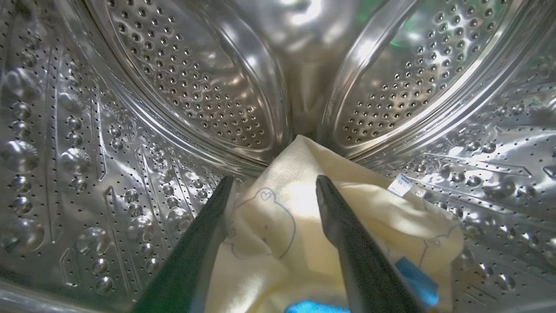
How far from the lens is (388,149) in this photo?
10.93 inches

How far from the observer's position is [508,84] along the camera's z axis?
186 millimetres

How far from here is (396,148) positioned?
0.894ft

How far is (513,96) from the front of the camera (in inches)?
7.22

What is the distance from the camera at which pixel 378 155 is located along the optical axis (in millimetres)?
281
